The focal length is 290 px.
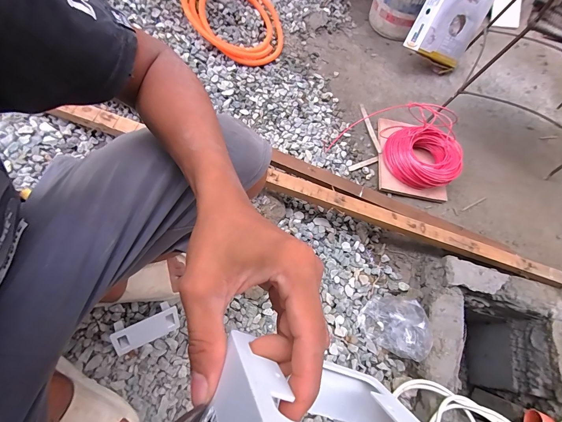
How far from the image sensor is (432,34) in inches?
41.15

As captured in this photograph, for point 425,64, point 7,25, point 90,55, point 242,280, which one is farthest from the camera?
point 425,64

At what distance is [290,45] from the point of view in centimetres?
121.1

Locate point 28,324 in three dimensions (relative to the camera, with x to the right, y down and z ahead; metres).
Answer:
(-0.246, 0.111, 0.281)

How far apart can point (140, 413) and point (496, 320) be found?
0.993 metres

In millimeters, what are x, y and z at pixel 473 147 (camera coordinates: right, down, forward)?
(711, -235, 1066)

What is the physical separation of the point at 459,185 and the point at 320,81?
2.119 feet

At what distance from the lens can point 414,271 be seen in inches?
33.97

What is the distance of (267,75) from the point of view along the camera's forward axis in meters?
1.113

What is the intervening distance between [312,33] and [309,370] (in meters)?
1.423

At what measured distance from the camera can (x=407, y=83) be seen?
1.195m

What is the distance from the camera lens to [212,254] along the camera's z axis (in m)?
0.169

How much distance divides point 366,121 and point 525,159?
59.7 centimetres

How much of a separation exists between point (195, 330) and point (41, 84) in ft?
0.758

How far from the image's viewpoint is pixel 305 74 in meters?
1.168

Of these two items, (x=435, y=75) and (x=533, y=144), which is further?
(x=435, y=75)

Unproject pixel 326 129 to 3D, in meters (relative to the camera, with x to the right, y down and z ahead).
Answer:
(0.162, -0.294, 1.041)

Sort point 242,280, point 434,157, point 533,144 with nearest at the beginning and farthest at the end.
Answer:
point 242,280, point 434,157, point 533,144

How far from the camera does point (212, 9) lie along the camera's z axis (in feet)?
3.590

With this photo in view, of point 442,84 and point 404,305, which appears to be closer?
point 404,305

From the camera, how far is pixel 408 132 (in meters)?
0.910

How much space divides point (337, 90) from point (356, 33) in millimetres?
371
